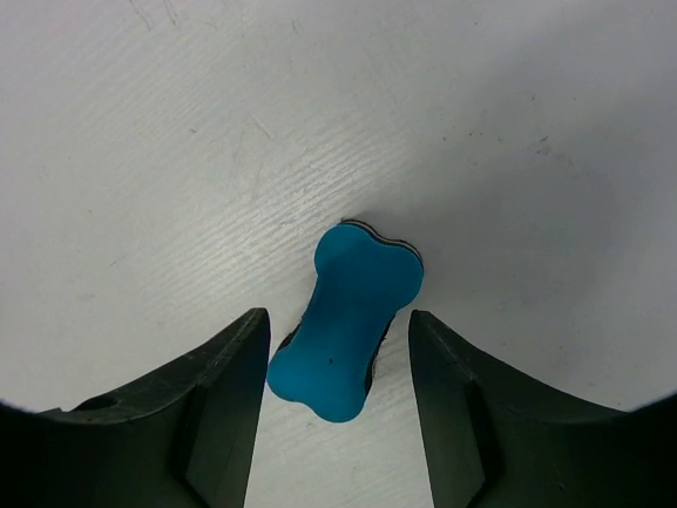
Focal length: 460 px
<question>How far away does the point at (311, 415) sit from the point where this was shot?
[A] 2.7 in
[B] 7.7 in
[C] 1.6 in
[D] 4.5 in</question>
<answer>[B] 7.7 in</answer>
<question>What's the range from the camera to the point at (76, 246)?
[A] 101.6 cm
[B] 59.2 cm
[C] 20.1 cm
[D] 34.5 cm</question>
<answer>[C] 20.1 cm</answer>
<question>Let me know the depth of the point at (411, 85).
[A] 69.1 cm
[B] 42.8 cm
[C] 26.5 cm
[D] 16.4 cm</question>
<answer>[D] 16.4 cm</answer>
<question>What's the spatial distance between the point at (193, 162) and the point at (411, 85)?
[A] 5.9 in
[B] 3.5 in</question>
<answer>[B] 3.5 in</answer>
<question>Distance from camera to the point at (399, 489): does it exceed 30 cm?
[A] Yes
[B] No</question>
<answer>[B] No</answer>
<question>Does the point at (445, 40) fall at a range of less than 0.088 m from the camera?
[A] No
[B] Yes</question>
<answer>[A] No</answer>
